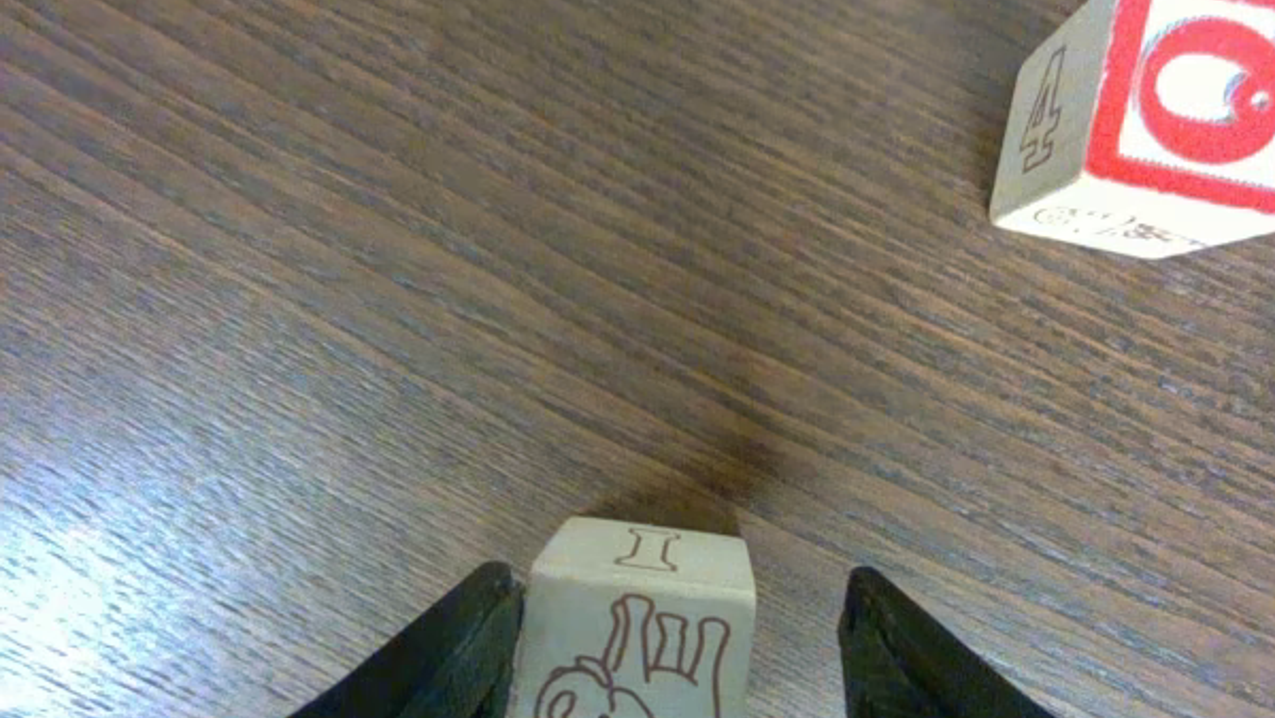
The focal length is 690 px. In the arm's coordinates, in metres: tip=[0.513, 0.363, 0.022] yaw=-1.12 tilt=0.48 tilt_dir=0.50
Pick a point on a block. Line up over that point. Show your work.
Block: pixel (641, 597)
Going straight down, the gripper lands at: (673, 600)
Error right in the image: about -0.003 m
Error up in the image: about 0.003 m
Image right, in the arm's axes = (cos(yaw), sin(yaw)) = (cos(-1.12), sin(-1.12)) = (0.436, -0.900)
Image up, in the arm's axes = (-sin(yaw), cos(yaw)) = (0.900, 0.436)
Move = error right * image right + error up * image up = -0.003 * (0.436, -0.900) + 0.003 * (0.900, 0.436) = (0.001, 0.004) m
Goal = tip + move = (0.513, 0.363) + (0.001, 0.004) = (0.514, 0.367) m
Length of the move = sqrt(0.001^2 + 0.004^2) = 0.004 m
Lined up before moving (within 0.02 m)? 0.004 < 0.02, so yes
